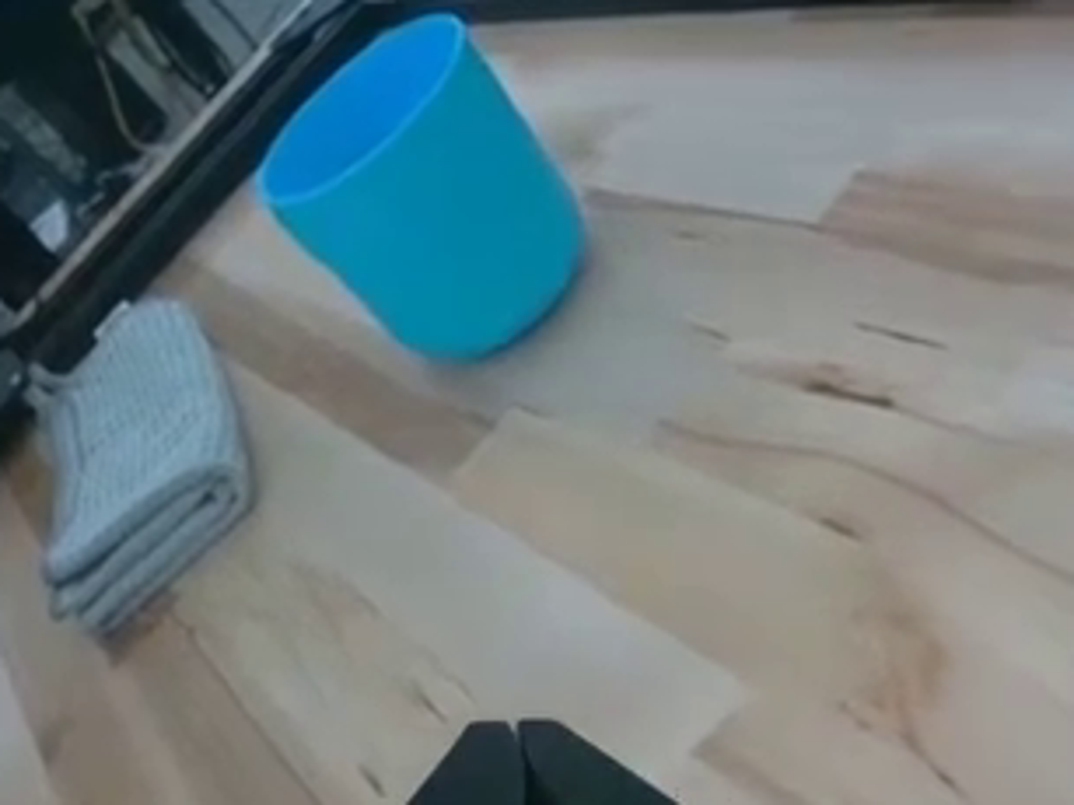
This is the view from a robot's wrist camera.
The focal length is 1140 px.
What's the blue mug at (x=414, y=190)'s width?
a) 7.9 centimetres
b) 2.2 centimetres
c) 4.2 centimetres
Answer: a) 7.9 centimetres
